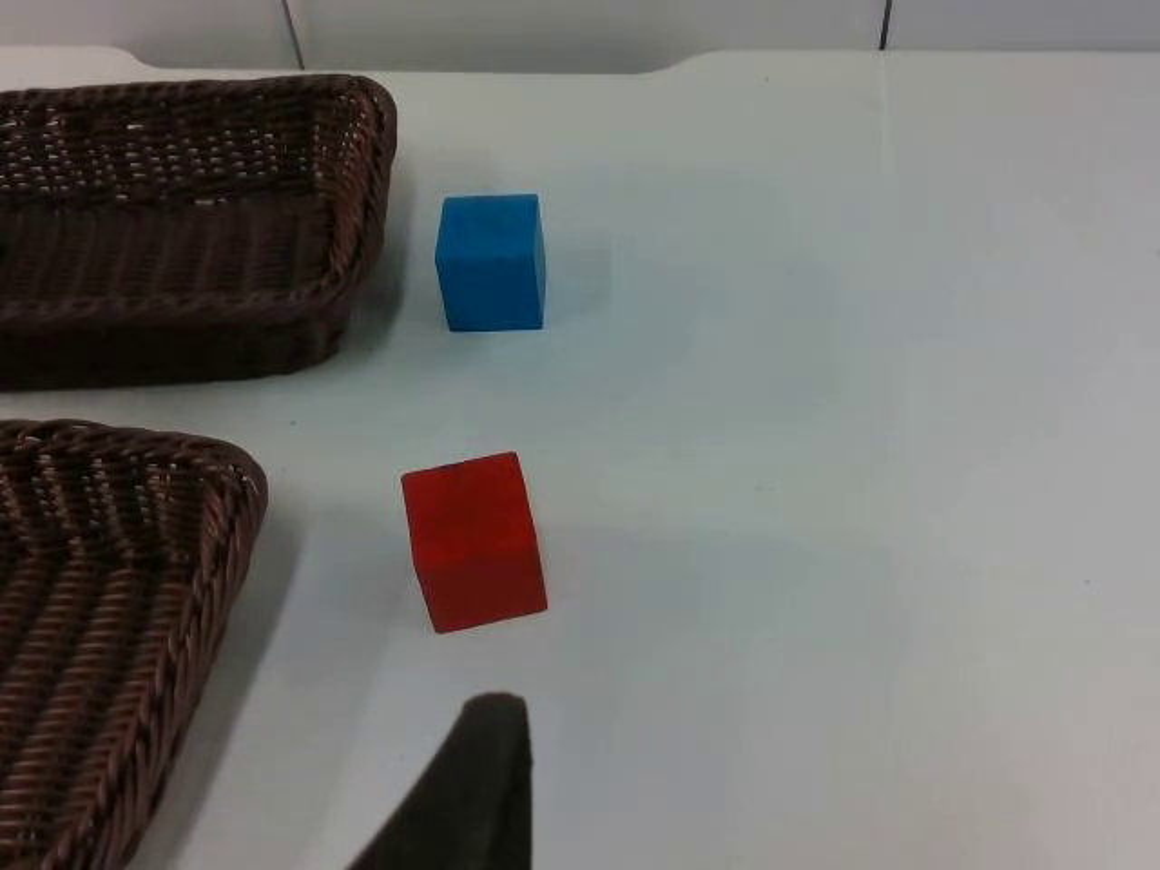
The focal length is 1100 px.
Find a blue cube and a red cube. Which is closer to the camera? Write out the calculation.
Blue cube: pixel (490, 252), depth: about 53.5 cm
Red cube: pixel (468, 515), depth: about 43.3 cm
Comparison: 43.3 < 53.5
Answer: red cube
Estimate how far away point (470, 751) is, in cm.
9.8
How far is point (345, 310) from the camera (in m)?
0.52
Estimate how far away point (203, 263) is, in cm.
59.8
